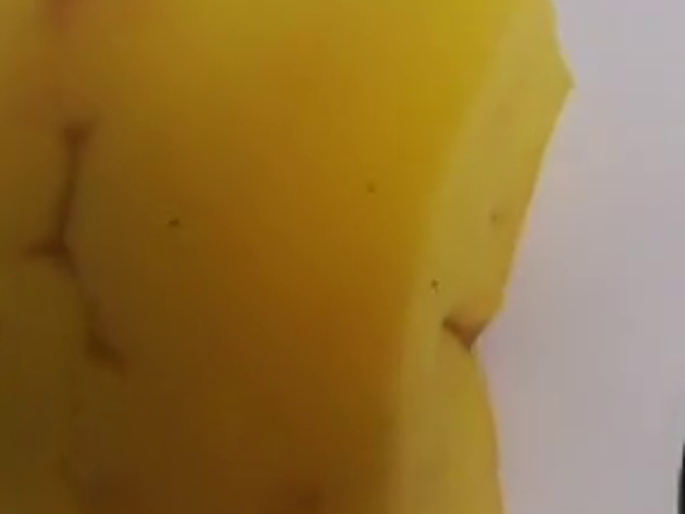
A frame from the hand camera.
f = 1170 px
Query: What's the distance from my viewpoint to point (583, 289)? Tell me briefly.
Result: About 21.0 cm from the camera.
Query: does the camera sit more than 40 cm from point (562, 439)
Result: Nope.
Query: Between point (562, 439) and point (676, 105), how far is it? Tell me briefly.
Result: Around 6.1 cm.
